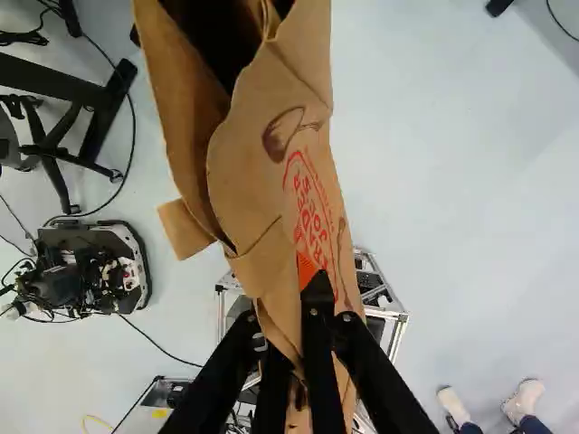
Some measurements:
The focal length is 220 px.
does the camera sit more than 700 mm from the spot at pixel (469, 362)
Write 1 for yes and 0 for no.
1

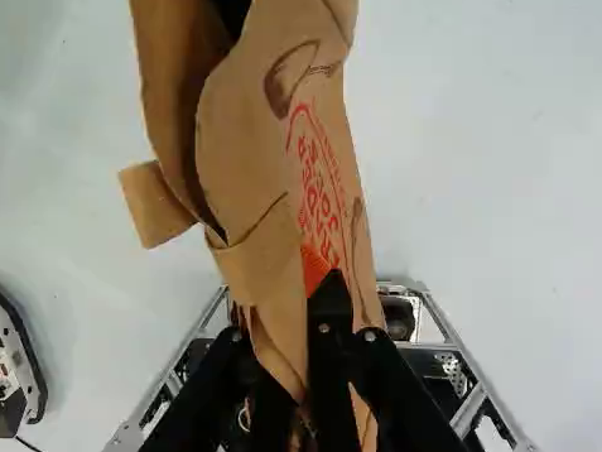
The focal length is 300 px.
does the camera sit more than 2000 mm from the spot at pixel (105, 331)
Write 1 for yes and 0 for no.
0

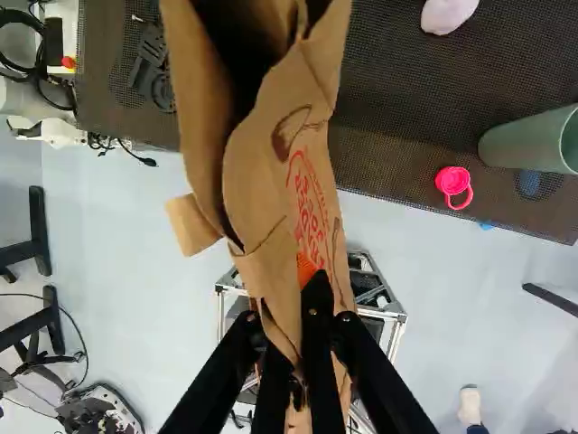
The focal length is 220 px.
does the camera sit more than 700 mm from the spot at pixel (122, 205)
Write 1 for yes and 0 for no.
1

